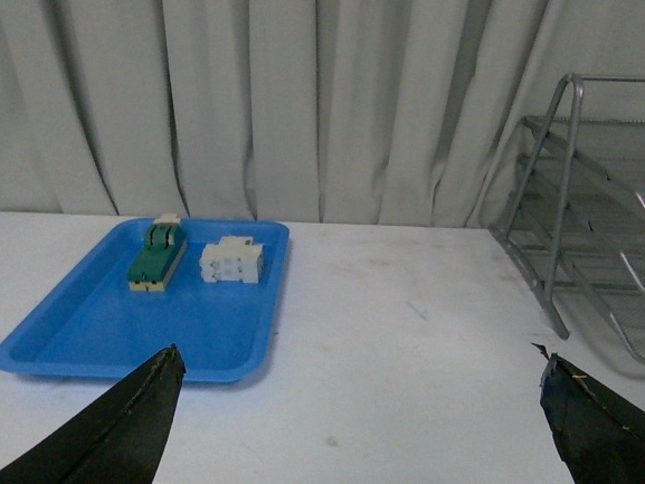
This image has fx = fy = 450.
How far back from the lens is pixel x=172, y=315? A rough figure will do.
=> approximately 525 mm
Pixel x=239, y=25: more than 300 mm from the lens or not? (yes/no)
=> yes
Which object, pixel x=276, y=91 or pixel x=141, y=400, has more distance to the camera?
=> pixel x=276, y=91
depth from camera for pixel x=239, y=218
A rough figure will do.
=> approximately 747 mm
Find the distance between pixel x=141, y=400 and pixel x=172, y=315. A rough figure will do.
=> approximately 473 mm
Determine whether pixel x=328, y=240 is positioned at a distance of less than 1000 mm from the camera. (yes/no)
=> yes
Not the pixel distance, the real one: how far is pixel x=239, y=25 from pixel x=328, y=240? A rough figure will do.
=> approximately 327 mm
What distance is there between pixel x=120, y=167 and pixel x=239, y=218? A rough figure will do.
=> approximately 204 mm
